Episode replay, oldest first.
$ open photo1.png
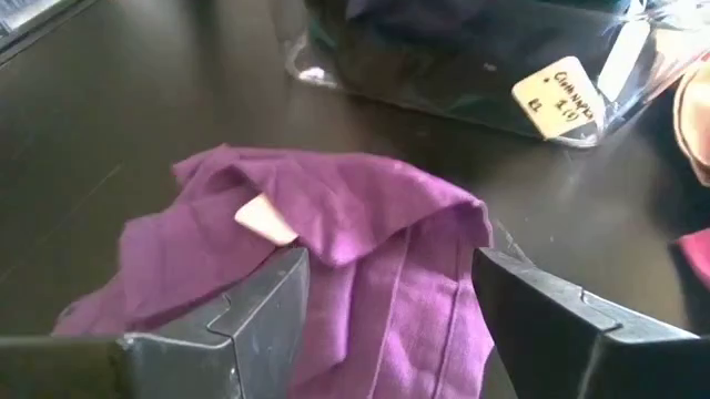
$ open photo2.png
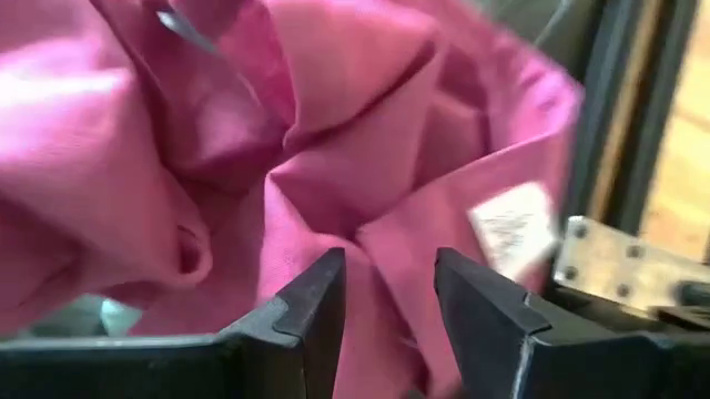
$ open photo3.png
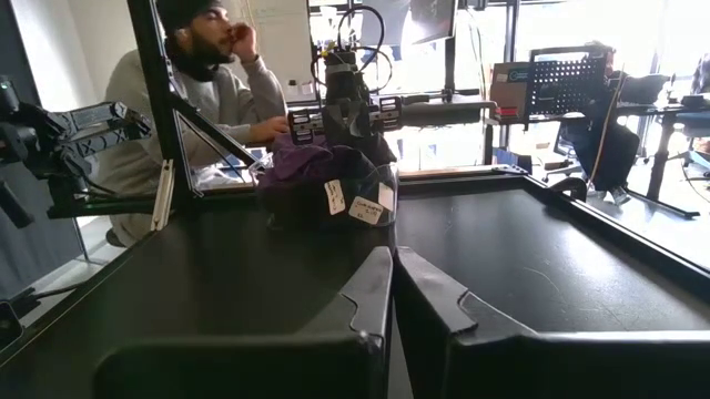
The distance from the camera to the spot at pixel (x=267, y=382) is 35mm.
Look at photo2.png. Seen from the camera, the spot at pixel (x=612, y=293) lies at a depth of 274mm.
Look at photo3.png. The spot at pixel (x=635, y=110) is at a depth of 2400mm.
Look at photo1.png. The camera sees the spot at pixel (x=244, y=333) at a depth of 61mm.
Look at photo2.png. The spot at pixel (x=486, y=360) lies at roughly 73mm from the camera.
